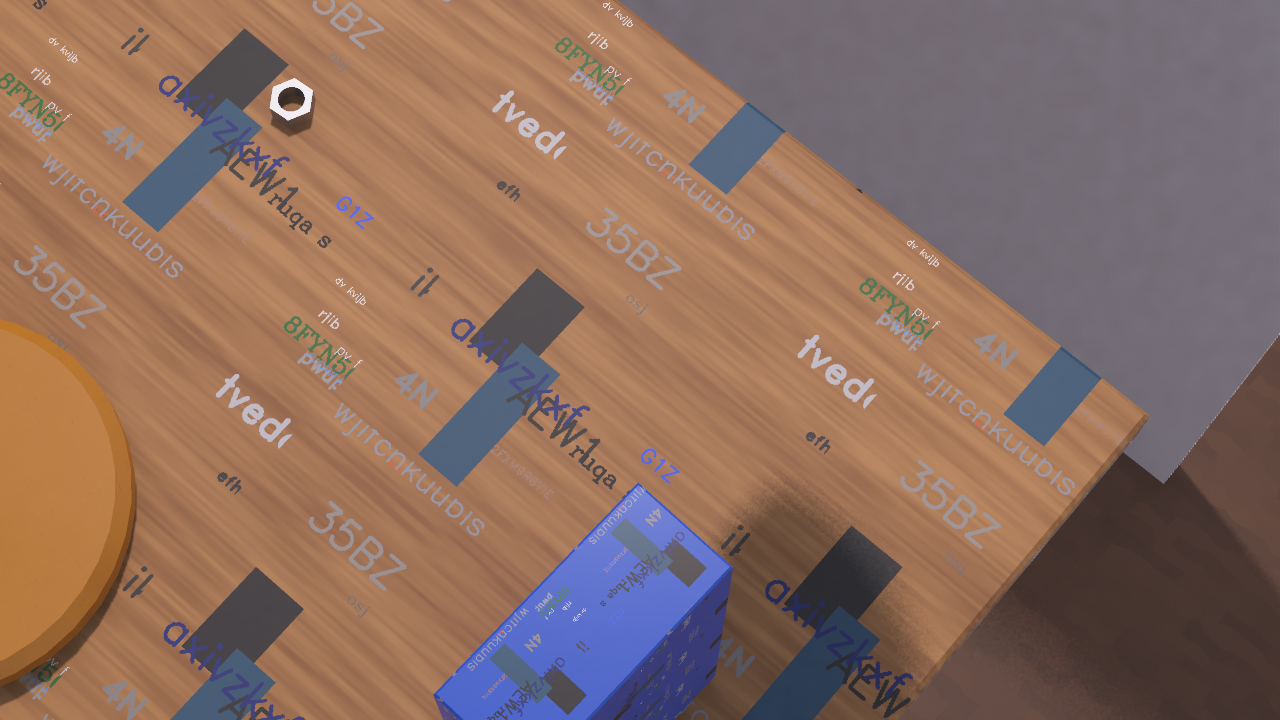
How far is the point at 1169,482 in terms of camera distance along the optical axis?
1.821 metres

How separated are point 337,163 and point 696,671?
0.261 metres

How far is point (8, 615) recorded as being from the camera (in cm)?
87.3

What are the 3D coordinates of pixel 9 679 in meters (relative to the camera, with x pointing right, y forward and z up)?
(-0.230, 0.875, -0.117)

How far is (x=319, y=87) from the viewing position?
37.85 inches

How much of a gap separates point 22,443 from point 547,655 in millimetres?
275

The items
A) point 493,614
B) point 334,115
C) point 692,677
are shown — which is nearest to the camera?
point 692,677

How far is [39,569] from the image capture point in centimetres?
87.9

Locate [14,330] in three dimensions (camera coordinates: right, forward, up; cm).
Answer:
(-23.7, 91.0, 1.1)

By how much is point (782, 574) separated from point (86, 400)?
0.882 feet

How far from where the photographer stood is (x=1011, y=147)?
1.559m

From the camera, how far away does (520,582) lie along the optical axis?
0.896 meters

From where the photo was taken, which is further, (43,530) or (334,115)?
(334,115)

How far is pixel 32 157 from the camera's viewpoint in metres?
0.951

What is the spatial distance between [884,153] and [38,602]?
0.954m

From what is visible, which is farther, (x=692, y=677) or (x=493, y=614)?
(x=493, y=614)

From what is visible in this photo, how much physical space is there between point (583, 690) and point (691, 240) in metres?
0.272

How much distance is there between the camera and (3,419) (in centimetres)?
89.7

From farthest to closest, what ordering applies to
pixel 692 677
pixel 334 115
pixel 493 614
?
pixel 334 115, pixel 493 614, pixel 692 677

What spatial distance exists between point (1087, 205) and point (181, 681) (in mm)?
834

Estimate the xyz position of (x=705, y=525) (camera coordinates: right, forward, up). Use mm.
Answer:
(25, 903, -62)

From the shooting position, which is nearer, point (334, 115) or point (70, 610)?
point (70, 610)

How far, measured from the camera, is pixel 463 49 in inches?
38.07
